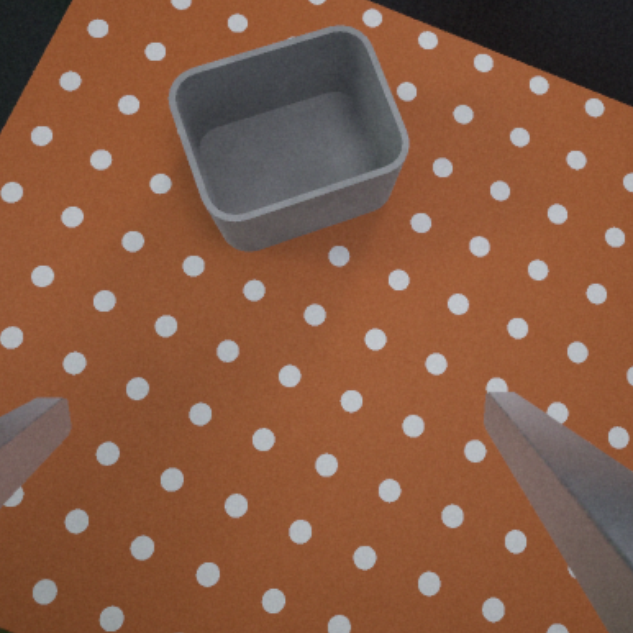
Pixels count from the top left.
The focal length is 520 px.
Point 95,146 is positioned to the gripper's left.
Along the gripper's pointing direction, the bin located at 291,136 lies ahead of the fingertips by 389mm.
The fingertips would draw even with point 95,146 after a forward move of 383mm.
Point 455,169 is located 409mm from the end effector's fingertips.
